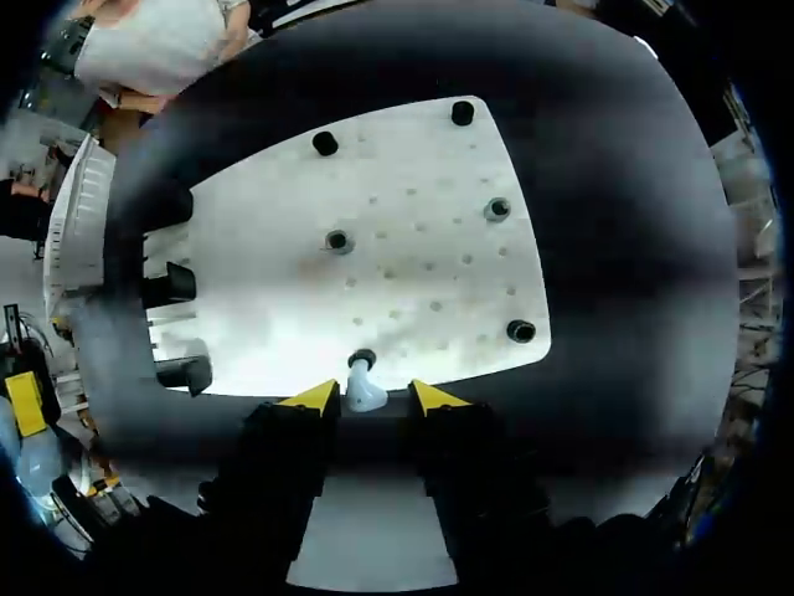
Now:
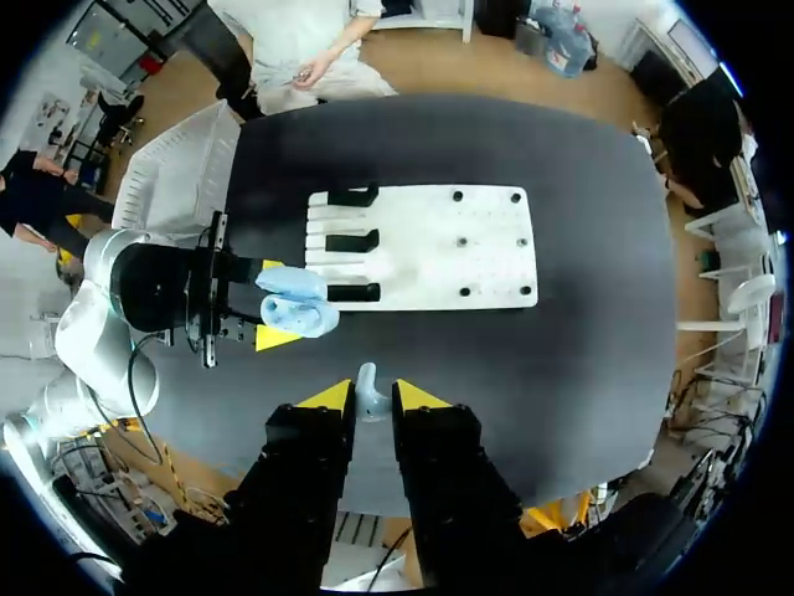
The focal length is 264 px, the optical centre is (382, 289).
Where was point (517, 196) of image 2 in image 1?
[467, 109]
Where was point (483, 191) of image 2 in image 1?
[381, 122]
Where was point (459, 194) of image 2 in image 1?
[327, 140]
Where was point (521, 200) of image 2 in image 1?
[477, 115]
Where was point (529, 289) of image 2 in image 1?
[528, 328]
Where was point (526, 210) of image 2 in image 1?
[494, 133]
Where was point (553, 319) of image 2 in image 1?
[585, 371]
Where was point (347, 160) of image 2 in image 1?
[182, 155]
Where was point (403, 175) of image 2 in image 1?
[243, 145]
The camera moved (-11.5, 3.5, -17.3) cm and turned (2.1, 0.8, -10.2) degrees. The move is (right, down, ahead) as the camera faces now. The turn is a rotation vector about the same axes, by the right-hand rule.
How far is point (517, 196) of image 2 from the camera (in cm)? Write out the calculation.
Same point in image 1: (467, 109)
Lens distortion: too large to triangulate
Depth ≈ 29.6 cm
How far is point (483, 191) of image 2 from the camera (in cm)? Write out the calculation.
Same point in image 1: (381, 122)
Lens distortion: too large to triangulate
Depth ≈ 30.9 cm
